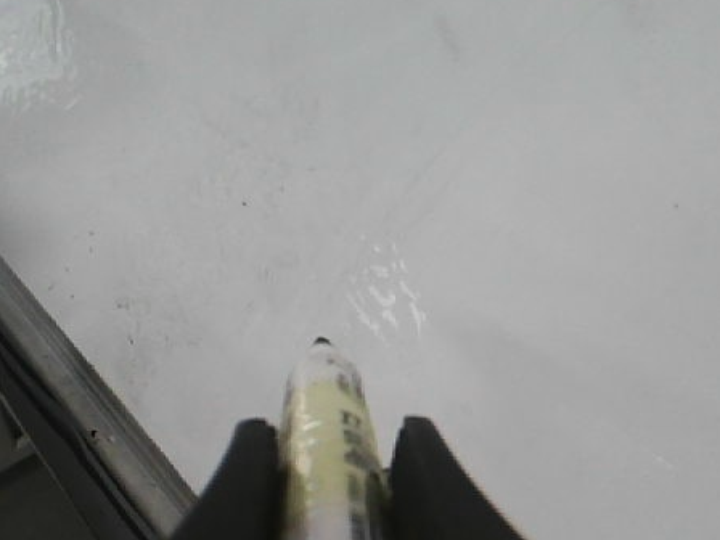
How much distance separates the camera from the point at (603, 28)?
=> Somewhere near 9.5 inches.
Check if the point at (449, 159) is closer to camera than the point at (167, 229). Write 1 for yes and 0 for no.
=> 1
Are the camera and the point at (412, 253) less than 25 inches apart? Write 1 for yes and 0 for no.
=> 1
